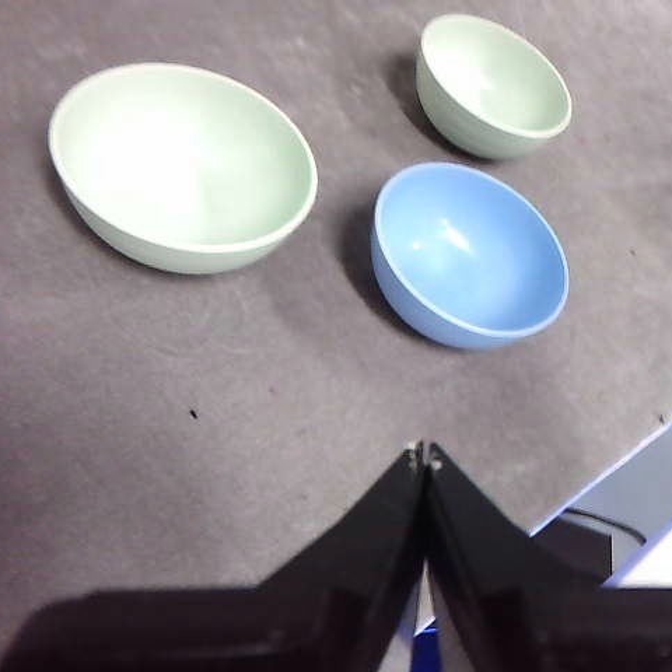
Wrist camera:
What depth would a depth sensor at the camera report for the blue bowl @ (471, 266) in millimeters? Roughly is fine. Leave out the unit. 458
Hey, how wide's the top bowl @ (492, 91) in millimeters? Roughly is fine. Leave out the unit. 134
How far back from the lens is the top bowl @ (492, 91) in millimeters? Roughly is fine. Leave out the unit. 578
